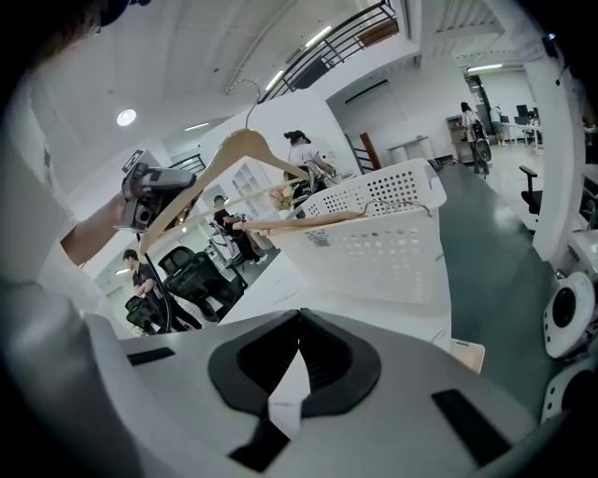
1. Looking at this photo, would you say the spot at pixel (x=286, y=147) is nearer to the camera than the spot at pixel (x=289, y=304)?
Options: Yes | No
No
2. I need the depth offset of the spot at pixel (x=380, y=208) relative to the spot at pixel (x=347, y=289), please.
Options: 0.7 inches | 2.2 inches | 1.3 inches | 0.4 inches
2.2 inches
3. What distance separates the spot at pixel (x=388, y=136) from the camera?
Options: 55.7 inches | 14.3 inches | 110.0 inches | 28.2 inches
110.0 inches
